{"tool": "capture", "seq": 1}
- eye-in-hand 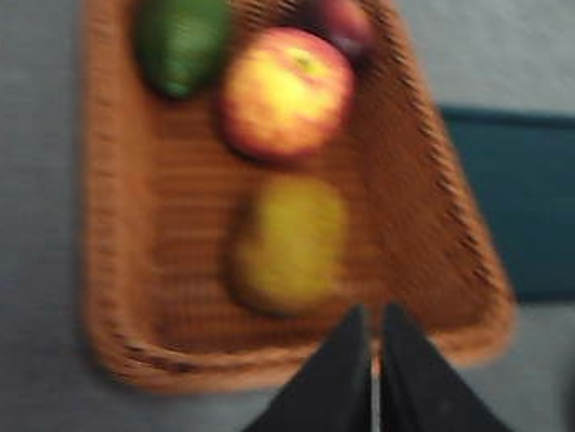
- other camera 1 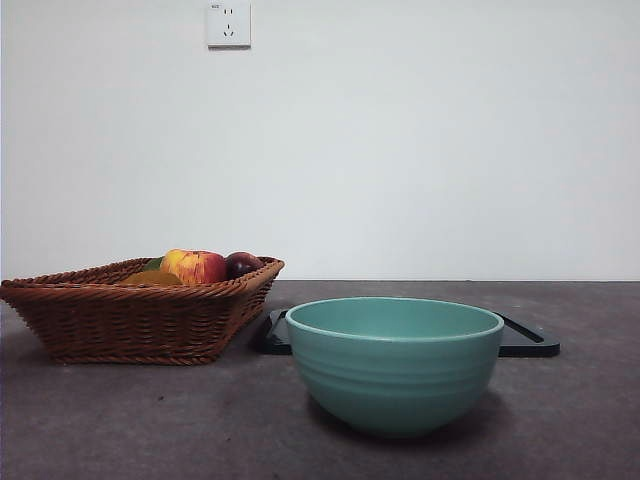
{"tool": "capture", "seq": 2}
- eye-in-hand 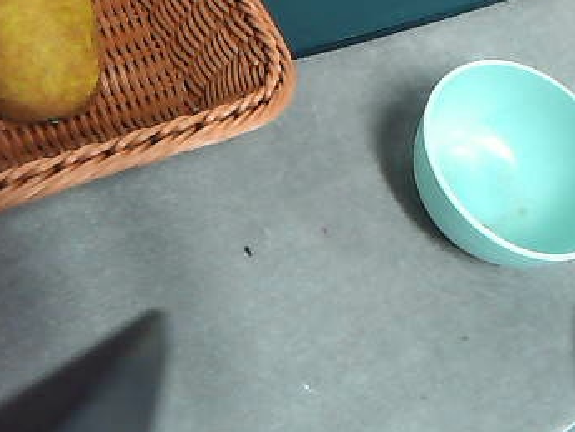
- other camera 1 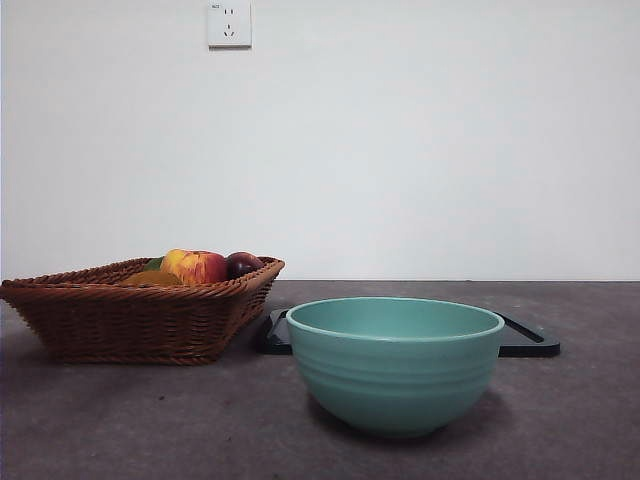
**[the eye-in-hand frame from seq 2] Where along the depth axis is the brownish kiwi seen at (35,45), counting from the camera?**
33.1 centimetres

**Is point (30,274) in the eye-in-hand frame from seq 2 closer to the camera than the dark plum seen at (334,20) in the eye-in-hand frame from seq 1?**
yes

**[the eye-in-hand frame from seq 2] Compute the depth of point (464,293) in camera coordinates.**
40.7 centimetres

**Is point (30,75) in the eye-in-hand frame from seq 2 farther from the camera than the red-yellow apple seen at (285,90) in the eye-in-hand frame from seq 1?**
no

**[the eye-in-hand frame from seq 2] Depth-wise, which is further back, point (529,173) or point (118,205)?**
point (529,173)

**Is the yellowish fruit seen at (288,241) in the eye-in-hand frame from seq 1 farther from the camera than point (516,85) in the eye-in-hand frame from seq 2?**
no

